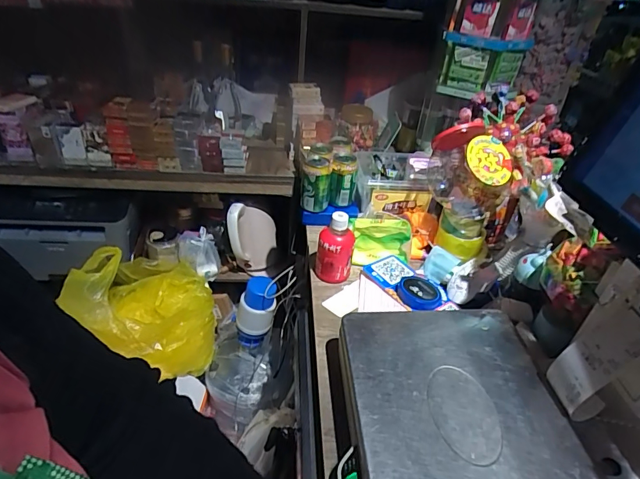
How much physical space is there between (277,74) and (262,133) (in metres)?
0.217

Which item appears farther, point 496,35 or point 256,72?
point 256,72

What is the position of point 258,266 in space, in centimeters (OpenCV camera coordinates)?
(-20.1, 8.9, 137.7)

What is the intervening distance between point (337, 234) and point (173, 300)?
2.107 ft

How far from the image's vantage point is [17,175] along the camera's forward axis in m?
1.099

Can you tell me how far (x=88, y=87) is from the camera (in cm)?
126.6

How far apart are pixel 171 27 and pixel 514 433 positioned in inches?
49.85

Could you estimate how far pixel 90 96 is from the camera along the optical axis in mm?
1285

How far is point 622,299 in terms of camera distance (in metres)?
0.483

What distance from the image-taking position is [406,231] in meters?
0.863

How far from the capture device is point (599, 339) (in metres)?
0.474

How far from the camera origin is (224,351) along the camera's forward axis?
1.247 m

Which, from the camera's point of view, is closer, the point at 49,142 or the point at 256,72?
the point at 49,142

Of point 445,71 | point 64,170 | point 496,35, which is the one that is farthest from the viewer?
point 64,170

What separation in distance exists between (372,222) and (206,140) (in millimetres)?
546

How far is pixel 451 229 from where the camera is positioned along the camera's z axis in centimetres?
85.4

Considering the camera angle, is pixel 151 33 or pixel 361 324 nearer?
pixel 361 324

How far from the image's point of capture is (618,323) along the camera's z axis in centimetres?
46.5

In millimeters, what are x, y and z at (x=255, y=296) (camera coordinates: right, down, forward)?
(-166, 145, 1077)

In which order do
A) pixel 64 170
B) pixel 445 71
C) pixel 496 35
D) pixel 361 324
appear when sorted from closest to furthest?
pixel 361 324, pixel 496 35, pixel 445 71, pixel 64 170

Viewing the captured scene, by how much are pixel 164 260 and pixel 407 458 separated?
3.555 feet

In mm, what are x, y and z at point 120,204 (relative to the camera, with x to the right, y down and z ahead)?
(-577, -102, 1212)

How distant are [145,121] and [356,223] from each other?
62.0 centimetres
